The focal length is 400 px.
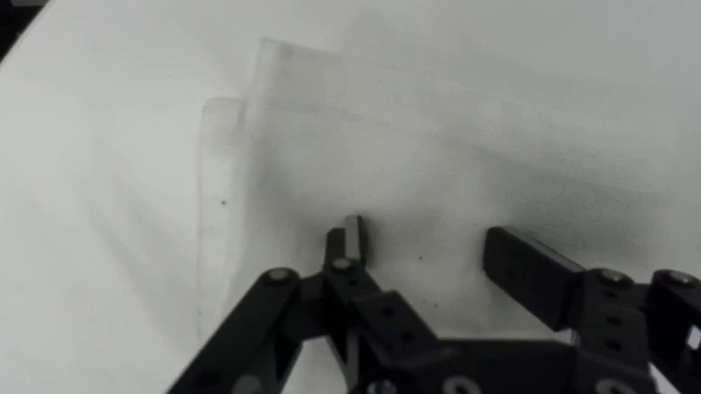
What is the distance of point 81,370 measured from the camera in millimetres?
221

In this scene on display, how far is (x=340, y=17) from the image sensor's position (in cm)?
16.2

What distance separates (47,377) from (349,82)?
0.23 meters

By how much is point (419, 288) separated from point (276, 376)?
0.08 meters

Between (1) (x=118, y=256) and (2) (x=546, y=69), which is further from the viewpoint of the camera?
(1) (x=118, y=256)

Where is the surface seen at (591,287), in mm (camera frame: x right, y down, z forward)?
(68, 25, 115)

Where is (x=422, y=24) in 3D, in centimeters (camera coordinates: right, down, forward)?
(2.7, -6.8, 15.7)

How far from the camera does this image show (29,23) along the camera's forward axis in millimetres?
191

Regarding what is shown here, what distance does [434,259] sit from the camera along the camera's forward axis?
0.557 feet

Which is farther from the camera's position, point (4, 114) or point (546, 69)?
point (4, 114)

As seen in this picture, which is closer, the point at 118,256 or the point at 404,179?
the point at 404,179

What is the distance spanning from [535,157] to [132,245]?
19.0 cm

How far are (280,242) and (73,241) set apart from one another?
0.11m

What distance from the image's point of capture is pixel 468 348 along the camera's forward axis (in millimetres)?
95

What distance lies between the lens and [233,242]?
0.19 metres

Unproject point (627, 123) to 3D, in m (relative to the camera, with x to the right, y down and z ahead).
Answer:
(0.104, -0.028, 0.153)

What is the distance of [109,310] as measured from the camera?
0.21 meters

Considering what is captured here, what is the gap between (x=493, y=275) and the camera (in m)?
0.17

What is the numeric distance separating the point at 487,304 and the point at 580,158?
0.227 feet

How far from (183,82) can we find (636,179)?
191 mm

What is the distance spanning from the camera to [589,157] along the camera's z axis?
15.7cm
